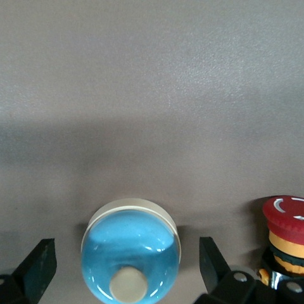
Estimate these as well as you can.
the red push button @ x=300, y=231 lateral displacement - Right 0.094 m.
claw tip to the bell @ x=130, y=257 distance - 0.033 m.
